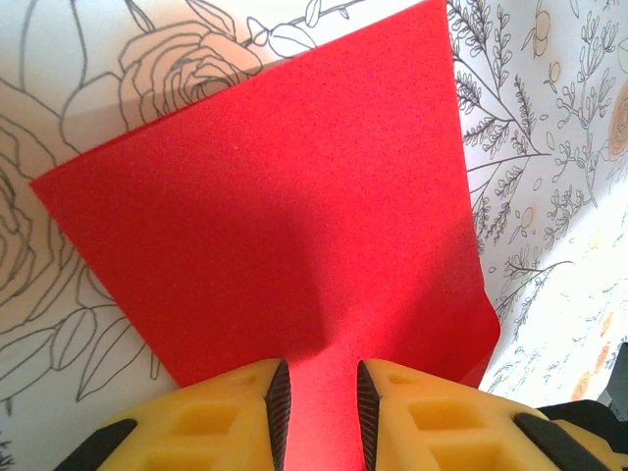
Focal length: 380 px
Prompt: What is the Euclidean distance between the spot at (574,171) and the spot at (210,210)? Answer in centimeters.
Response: It's about 17.1 centimeters.

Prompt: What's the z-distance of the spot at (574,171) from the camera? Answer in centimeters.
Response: It's roughly 17.2 centimeters from the lens.

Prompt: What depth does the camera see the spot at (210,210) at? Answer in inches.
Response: That's 2.8 inches.

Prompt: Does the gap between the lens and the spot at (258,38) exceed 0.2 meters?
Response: no

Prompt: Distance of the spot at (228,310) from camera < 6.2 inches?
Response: yes

